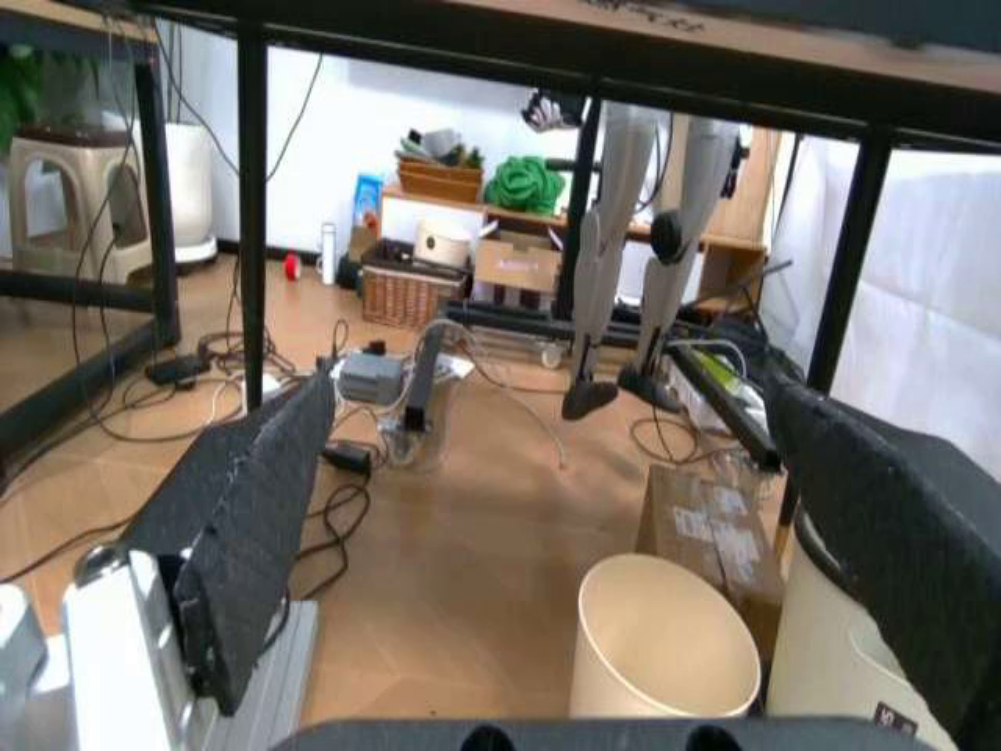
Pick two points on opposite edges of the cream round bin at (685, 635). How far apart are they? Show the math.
True size ≈ 23.3 cm
Edge pixels: (577, 635), (751, 635)
Size in the image = 751 − 577 = 174 px
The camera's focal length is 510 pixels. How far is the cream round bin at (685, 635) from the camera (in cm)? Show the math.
Distance from the camera = focal length × true size ÷ size in the image = 510 × 23.3 ÷ 174 = 68.3 cm
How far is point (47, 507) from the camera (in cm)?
105.8
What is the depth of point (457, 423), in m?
1.594
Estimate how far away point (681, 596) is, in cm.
73.2
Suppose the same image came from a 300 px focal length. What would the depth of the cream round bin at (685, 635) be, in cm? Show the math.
Distance from the camera = focal length × true size ÷ size in the image = 300 × 23.3 ÷ 174 = 40.2 cm
